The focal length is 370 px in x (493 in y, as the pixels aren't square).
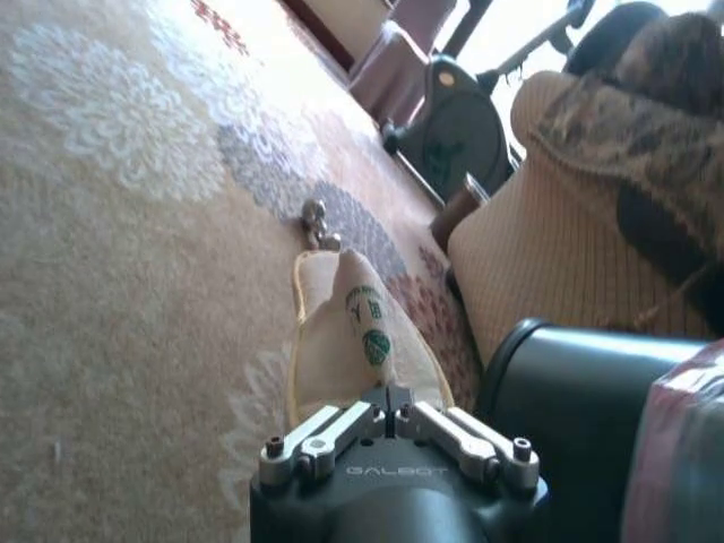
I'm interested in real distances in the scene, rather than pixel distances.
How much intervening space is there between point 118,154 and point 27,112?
101 millimetres

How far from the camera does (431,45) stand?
8.707 feet

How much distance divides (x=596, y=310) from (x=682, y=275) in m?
0.187

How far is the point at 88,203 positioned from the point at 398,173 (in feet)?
5.139

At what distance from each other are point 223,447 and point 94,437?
0.120 meters

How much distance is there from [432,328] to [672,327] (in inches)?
20.53

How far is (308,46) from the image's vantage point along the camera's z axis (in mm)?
2170

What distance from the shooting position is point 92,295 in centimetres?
39.7

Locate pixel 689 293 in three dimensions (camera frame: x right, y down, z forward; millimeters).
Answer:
(537, 24, 606)

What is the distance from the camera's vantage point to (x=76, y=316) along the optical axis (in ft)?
1.227

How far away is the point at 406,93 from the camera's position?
91.39 inches

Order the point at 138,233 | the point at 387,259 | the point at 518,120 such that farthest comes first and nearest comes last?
the point at 518,120, the point at 387,259, the point at 138,233

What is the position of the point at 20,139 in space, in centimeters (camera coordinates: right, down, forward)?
(-42.0, -12.3, 44.8)

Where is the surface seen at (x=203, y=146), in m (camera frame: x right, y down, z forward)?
(-0.322, -0.191, 0.727)

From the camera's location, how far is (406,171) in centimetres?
208.3

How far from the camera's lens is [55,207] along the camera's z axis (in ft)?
1.403

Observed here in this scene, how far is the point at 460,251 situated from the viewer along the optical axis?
4.310ft

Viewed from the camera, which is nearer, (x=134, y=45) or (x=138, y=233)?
(x=138, y=233)

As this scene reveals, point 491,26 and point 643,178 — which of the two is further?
point 491,26

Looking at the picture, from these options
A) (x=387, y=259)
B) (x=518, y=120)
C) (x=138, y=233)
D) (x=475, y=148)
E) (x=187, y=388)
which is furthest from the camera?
(x=475, y=148)

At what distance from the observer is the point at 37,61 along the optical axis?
1.782 ft

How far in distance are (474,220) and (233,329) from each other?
41.10 inches
